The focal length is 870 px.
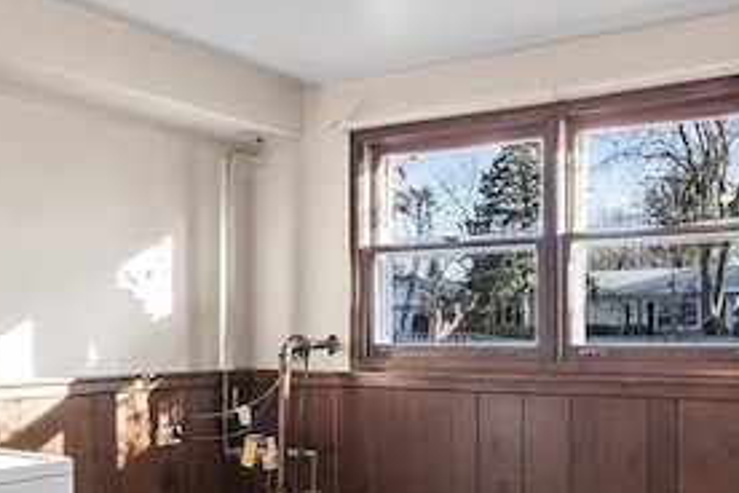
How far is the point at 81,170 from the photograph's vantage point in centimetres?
379

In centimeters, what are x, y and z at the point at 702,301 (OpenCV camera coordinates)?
(123, 20, 306)

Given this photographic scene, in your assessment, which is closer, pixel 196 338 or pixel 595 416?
pixel 595 416

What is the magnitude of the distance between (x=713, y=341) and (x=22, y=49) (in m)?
2.58

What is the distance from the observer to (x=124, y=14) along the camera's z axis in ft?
11.3

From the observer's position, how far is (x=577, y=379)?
324 cm

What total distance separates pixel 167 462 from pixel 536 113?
2173mm

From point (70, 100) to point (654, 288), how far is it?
2.40 m

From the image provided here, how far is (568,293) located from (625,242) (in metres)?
0.30

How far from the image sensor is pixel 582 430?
3200 millimetres

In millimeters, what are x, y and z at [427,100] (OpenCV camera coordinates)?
(264, -615, 3844)

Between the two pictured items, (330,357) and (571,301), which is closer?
(571,301)

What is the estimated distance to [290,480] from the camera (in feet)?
13.1

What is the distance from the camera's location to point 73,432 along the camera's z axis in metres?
3.57

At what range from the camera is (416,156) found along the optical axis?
3959 mm

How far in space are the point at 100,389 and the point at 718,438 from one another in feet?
7.97

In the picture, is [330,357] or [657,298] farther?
[330,357]

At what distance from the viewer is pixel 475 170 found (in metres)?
3.75

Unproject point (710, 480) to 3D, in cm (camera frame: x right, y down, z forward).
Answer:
(121, 83, 288)

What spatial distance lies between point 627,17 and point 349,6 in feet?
3.26

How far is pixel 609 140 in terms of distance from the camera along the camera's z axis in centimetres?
338
